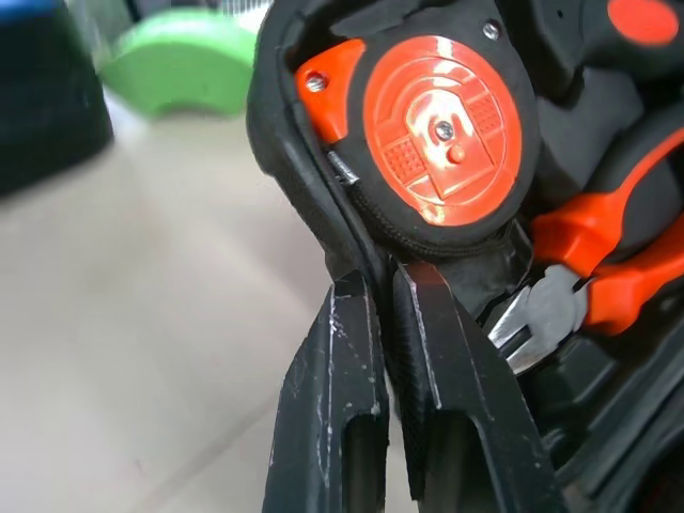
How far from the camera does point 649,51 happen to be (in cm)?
12.6

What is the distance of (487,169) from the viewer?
10.8 centimetres

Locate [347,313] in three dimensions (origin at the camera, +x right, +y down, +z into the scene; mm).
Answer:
(1, 10, 72)

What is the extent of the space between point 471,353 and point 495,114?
0.07 meters

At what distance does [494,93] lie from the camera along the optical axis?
109mm

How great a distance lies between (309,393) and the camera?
61 millimetres

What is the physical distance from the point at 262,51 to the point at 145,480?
143 millimetres

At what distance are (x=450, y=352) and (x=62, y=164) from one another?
0.26 m

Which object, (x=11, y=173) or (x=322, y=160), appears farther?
(x=11, y=173)

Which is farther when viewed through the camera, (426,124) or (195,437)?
(195,437)

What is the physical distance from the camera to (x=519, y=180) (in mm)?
112

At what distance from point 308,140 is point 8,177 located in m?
0.21

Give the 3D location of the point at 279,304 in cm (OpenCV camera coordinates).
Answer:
(-2.8, 2.0, 18.3)

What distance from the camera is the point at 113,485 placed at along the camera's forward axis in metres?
0.14

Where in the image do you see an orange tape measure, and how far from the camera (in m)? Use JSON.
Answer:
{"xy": [445, 127], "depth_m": 0.105}

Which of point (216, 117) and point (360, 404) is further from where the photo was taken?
point (216, 117)

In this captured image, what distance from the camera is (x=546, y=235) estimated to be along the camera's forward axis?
0.13 m

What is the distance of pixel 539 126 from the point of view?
115 millimetres
